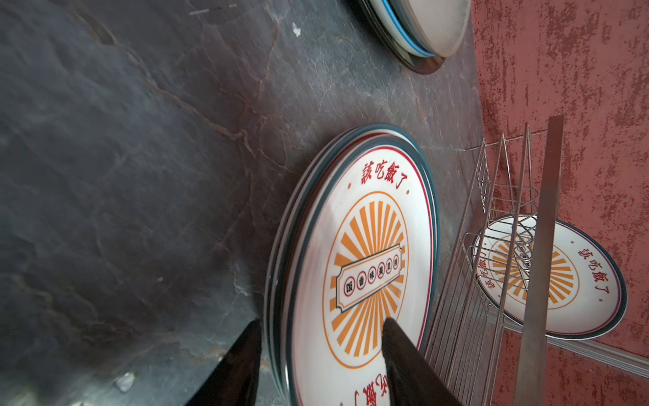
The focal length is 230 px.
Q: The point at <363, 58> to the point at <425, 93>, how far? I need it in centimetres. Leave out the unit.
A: 12.2
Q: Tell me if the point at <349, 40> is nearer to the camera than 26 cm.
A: Yes
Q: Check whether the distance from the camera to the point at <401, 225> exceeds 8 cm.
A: Yes
